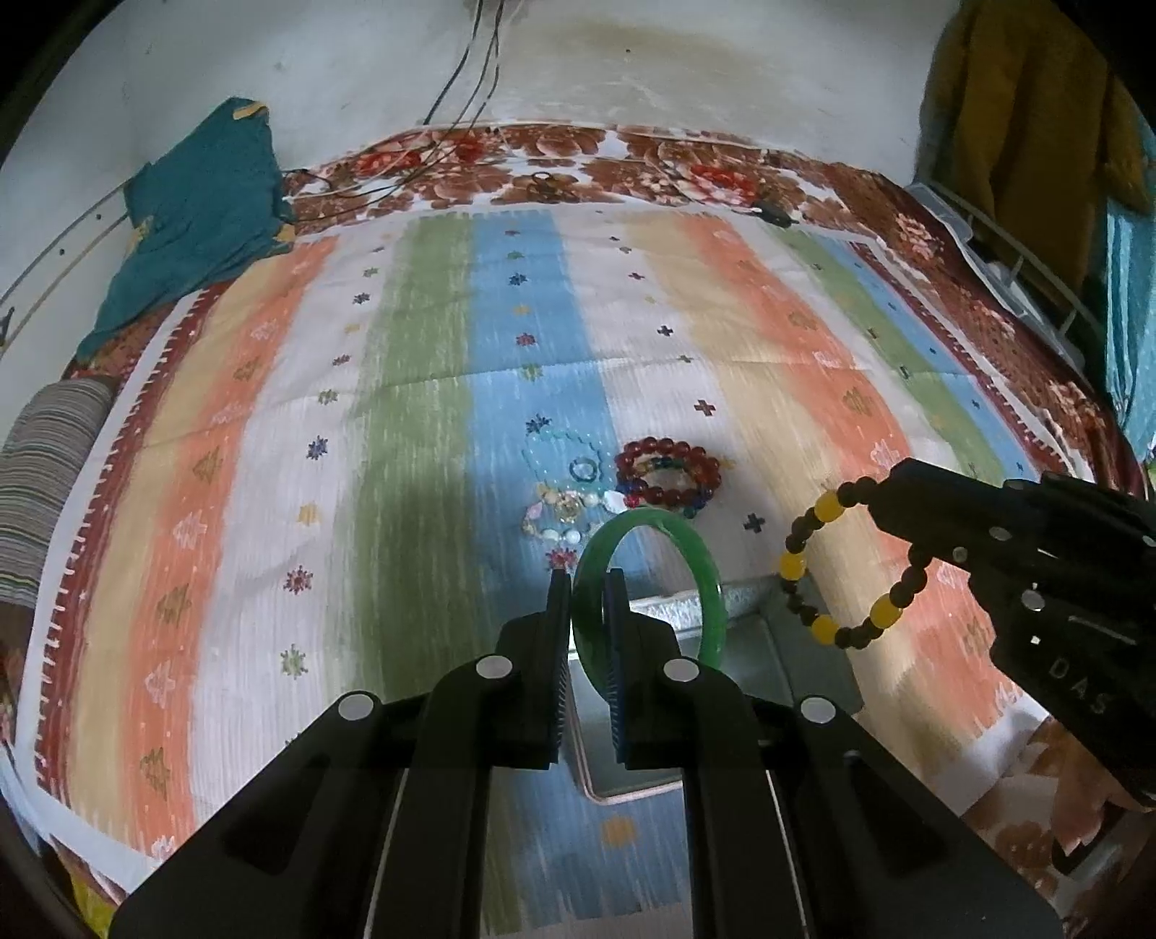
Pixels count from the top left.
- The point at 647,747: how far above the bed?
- 7.3 inches
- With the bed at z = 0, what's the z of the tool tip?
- 5.4 inches
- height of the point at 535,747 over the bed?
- 7.3 inches
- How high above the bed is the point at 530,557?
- 0.0 inches
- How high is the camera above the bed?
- 10.4 inches
